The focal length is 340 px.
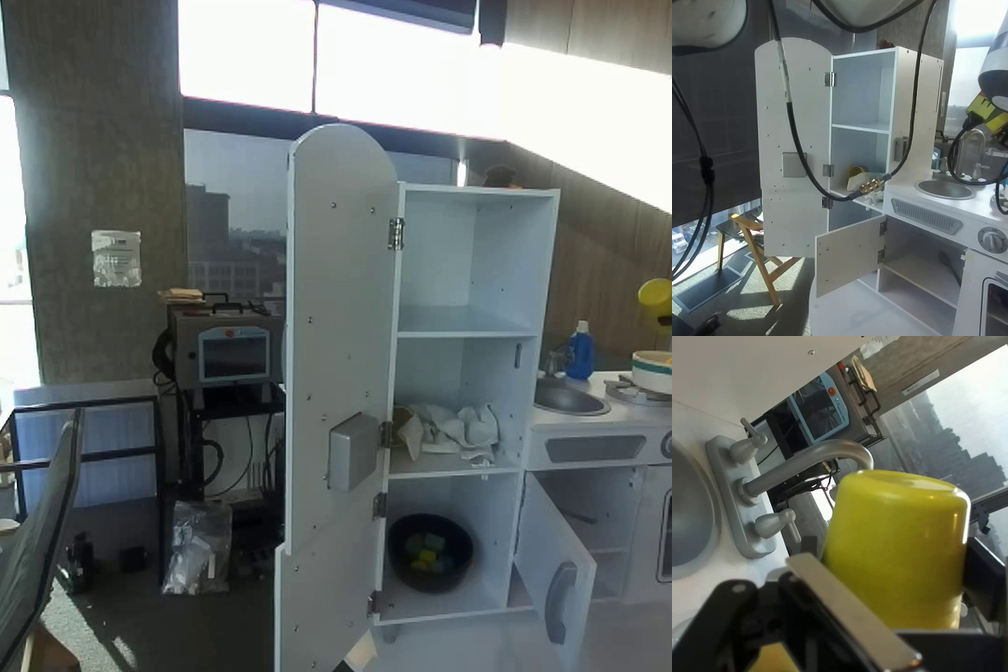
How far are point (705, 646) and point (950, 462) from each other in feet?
11.323

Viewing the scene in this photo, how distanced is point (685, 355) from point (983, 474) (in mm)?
3299

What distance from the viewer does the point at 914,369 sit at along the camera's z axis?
2.307m

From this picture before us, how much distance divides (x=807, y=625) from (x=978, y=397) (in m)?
3.396

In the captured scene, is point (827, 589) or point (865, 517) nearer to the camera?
point (827, 589)

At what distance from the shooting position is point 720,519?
0.366 meters

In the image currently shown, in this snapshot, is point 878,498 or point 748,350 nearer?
point 878,498

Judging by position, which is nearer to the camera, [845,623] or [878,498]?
[845,623]

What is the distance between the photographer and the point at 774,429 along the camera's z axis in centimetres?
174.5

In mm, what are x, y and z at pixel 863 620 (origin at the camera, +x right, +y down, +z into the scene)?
(6, 30, 88)

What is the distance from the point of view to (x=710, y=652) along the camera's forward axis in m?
0.079

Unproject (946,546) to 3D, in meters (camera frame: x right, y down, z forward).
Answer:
(0.039, 0.015, 0.126)

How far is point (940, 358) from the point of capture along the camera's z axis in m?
2.271

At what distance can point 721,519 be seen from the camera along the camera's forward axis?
37.2 centimetres

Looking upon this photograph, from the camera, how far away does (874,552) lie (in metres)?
0.123

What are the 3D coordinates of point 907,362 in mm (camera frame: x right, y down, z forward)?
(451, -943, 2313)

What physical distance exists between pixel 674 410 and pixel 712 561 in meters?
0.178

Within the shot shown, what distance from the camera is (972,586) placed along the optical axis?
0.151 meters

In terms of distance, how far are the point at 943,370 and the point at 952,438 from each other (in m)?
1.052

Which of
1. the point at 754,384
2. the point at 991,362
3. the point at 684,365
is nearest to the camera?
the point at 684,365

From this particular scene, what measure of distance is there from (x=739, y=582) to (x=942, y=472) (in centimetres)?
345.1

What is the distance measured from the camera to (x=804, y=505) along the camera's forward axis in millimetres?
2839

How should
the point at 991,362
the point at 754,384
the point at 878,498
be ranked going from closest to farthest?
the point at 878,498
the point at 754,384
the point at 991,362
